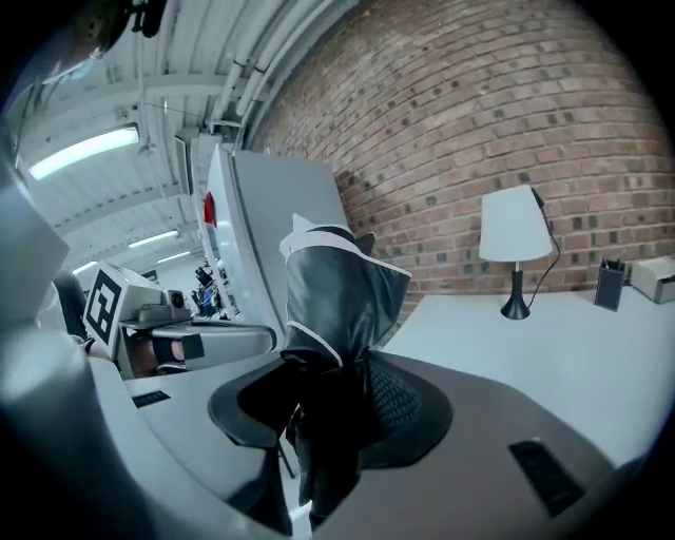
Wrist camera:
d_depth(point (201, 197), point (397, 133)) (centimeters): 24.5
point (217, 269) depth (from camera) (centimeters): 82.8
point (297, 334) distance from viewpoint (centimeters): 8.4
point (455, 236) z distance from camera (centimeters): 53.1
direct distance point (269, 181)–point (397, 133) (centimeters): 57.0
